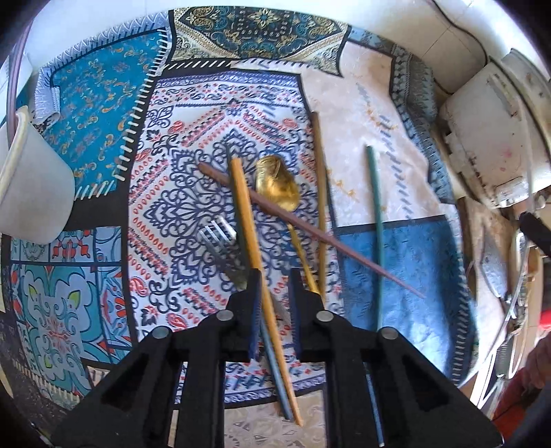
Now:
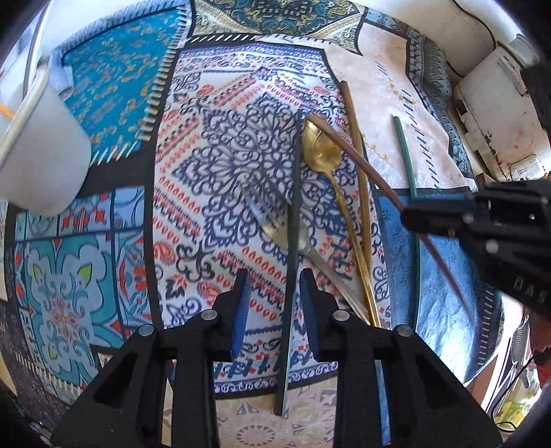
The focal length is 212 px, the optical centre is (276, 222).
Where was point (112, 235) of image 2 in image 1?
[95, 268]
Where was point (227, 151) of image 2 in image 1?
[192, 193]
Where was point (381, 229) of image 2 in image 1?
[340, 267]
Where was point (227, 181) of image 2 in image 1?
[191, 224]
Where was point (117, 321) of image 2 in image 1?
[103, 340]
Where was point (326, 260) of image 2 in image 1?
[280, 298]
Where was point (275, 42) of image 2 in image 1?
[250, 68]
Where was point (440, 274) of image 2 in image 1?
[406, 306]
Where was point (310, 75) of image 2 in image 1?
[281, 106]
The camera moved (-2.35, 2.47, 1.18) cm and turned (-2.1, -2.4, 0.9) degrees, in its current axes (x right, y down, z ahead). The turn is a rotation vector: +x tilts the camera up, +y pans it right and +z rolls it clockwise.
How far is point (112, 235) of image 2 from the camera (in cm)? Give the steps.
Match in image 1: (95, 268)
Lens distortion: too large to triangulate
Depth ≈ 11.4 cm
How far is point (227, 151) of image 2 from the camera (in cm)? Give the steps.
Match in image 1: (192, 193)
Lens distortion: too large to triangulate
Depth ≈ 14.3 cm
